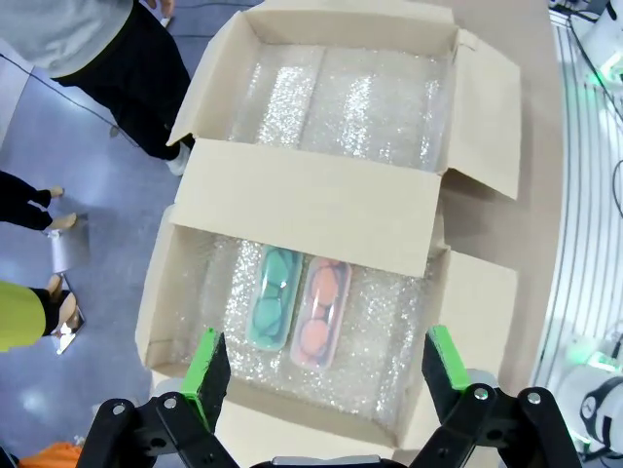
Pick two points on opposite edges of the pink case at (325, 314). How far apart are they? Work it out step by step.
True span ≈ 6.4 cm
Opposite edges: (299, 309), (341, 318)
Apparent span = √((341 - 299)² + (318 - 309)²) = 43 px
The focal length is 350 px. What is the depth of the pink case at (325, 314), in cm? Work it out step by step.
Depth = focal length · true span / apparent span = 350 · 6.4 / 43 = 52.1 cm
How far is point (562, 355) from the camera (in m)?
0.531
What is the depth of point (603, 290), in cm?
53.1
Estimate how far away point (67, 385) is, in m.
1.604
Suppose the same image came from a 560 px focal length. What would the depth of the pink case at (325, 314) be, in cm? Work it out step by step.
Depth = focal length · true span / apparent span = 560 · 6.4 / 43 = 83.3 cm
